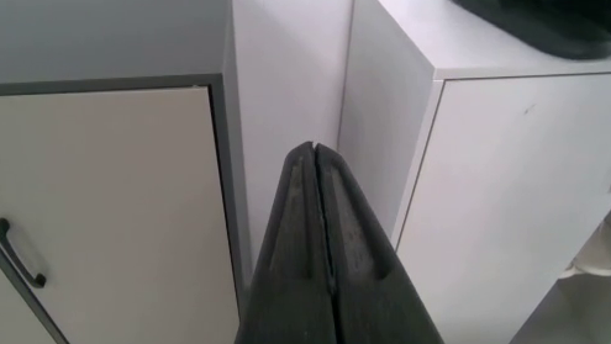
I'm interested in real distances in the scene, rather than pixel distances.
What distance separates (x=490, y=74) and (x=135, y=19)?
36.4 centimetres

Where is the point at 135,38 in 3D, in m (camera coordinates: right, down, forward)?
(-0.170, -0.133, 0.391)

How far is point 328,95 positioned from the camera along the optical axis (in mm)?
670

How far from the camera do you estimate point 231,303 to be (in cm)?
55.3

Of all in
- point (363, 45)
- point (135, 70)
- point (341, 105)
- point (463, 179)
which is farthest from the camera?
point (341, 105)

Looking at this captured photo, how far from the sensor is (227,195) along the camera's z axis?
425 millimetres

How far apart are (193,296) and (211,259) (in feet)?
0.27

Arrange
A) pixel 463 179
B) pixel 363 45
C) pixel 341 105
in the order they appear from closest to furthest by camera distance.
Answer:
pixel 463 179 < pixel 363 45 < pixel 341 105

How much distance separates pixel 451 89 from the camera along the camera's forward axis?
0.36 metres

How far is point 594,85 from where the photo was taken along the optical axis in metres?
0.38

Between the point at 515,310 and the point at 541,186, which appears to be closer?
the point at 541,186

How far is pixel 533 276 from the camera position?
579 mm

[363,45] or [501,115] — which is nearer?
[501,115]

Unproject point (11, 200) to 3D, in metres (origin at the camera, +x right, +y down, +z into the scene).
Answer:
(-0.298, 0.029, 0.389)

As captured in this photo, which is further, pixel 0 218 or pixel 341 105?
pixel 341 105

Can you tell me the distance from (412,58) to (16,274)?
51.1 centimetres

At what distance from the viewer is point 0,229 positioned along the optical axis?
0.40 meters

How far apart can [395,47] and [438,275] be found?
308mm

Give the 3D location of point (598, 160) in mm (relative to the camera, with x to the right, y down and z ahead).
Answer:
(308, -12, 440)

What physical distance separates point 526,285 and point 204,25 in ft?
1.83

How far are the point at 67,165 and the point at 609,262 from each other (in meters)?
0.85

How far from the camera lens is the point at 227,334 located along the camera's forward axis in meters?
0.60

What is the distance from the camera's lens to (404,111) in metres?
0.42
